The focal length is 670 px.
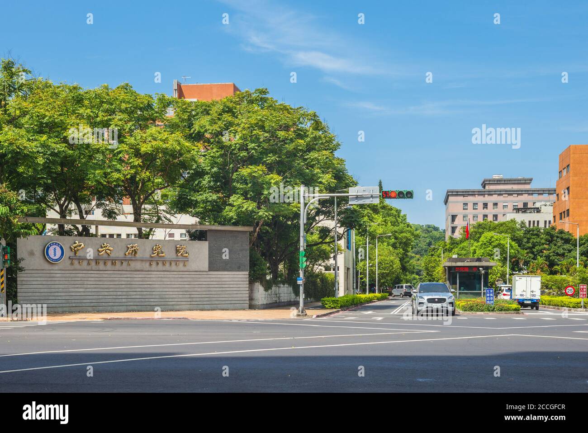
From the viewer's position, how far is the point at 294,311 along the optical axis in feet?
127

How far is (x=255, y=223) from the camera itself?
46.4 meters

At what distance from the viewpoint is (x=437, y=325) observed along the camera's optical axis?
26.0 m

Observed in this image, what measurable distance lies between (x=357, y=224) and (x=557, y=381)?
120 feet

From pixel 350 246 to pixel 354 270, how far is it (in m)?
8.24

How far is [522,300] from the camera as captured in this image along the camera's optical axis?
50375 mm

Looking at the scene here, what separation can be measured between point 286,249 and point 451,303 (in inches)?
829

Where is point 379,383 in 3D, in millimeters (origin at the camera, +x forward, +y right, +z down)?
(10562, 1356, 2645)

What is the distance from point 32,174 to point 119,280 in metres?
7.39

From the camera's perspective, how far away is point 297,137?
152ft

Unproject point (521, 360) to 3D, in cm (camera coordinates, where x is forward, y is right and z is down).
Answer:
(1384, 471, 300)

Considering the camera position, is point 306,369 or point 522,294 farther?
point 522,294

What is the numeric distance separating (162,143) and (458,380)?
30234 millimetres

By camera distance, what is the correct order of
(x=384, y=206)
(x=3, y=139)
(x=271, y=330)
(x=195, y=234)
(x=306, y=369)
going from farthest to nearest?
(x=384, y=206) → (x=195, y=234) → (x=3, y=139) → (x=271, y=330) → (x=306, y=369)

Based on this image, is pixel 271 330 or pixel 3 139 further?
pixel 3 139

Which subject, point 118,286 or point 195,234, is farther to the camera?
point 195,234

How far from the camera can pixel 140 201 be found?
4353 centimetres

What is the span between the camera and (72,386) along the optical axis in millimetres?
10094

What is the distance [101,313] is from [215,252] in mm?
8034

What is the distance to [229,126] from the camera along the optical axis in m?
44.0

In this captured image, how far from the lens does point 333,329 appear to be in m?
23.8

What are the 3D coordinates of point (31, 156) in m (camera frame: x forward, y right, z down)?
(32.31, -12.71, -2.90)

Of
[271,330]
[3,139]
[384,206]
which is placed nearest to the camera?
[271,330]
